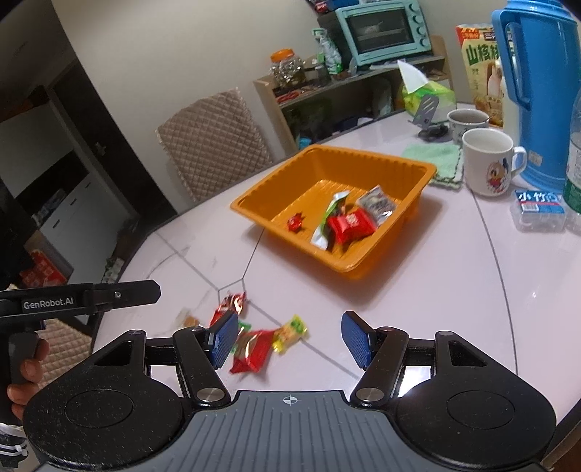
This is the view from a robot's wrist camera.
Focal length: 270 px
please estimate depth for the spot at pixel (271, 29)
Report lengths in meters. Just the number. 1.039
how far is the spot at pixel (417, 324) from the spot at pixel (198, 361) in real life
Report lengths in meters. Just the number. 0.260
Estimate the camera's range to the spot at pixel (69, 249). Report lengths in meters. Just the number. 1.824
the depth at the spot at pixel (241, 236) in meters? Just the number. 0.506
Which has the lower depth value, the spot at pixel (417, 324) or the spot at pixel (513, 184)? spot at pixel (417, 324)
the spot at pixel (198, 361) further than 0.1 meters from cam no
